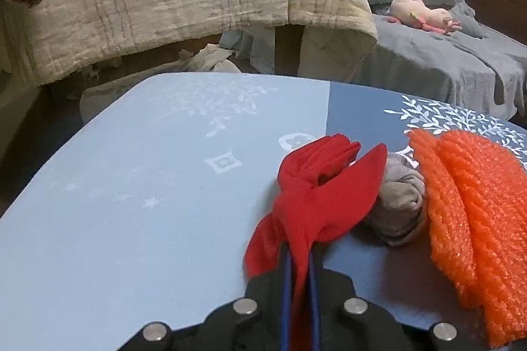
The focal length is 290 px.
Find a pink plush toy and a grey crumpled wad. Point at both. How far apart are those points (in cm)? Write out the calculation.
Pink plush toy: pixel (424, 13), depth ≈ 98.4 cm
Grey crumpled wad: pixel (399, 202), depth ≈ 15.6 cm
Gap in the image plane ≈ 85.1 cm
Depth gap = 98.4 − 15.6 = 82.8 cm
Total distance = √(gap in the image plane² + depth gap²) = √(85.1² + 82.8²) = 118.7 cm
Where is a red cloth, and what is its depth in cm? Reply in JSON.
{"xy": [325, 197], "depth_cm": 14.0}
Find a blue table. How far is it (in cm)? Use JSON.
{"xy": [118, 211], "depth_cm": 18.2}
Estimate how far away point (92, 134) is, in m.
0.257
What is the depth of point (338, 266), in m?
0.164
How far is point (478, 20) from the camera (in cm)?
207.8
